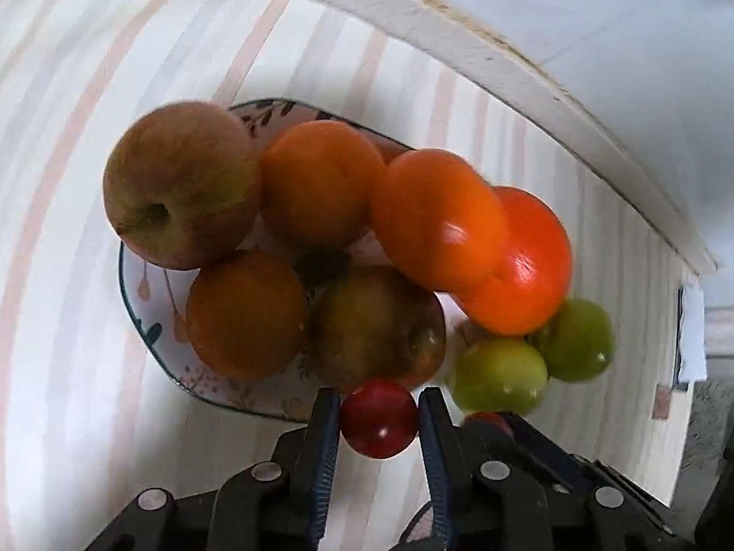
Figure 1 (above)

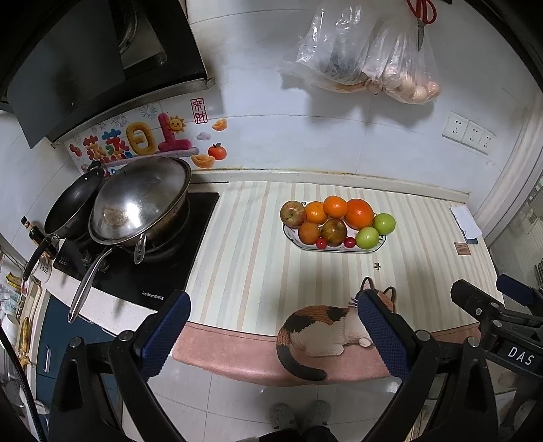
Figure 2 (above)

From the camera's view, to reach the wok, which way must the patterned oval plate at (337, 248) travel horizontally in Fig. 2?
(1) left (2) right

1

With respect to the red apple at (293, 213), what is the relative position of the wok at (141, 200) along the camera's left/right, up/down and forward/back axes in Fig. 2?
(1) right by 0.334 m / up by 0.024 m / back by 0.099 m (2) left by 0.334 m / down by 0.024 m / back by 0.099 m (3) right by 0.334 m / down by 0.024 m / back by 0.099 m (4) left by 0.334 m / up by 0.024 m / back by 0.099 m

4

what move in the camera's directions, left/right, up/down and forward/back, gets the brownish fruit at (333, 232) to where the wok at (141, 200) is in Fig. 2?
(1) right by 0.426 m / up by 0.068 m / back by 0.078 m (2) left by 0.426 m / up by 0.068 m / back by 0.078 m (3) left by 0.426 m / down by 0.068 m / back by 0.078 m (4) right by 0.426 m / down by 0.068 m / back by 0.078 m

2

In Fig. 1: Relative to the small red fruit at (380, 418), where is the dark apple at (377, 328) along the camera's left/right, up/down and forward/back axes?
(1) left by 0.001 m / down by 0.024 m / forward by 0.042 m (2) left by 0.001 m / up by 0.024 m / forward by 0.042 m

2

